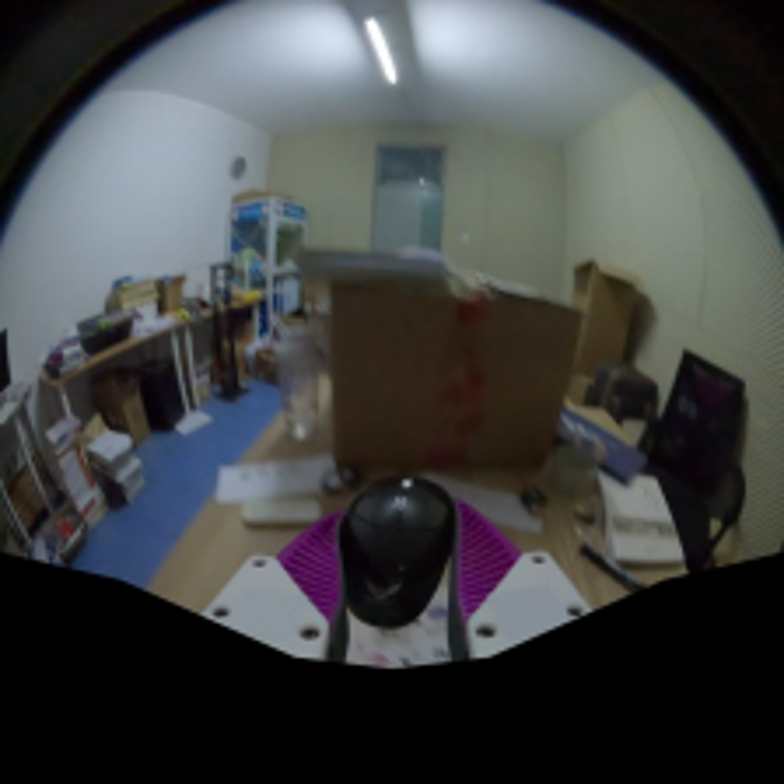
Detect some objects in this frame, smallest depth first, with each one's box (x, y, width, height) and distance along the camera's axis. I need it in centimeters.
black pen: [581, 542, 67, 50], 32.7 cm
brown cardboard box: [332, 284, 249, 185], 46.2 cm
clear plastic bottle: [273, 322, 49, 119], 55.2 cm
brown cardboard box: [574, 262, 66, 116], 169.5 cm
brown cardboard box: [158, 276, 28, 39], 187.7 cm
brown cardboard box: [567, 374, 25, 32], 190.0 cm

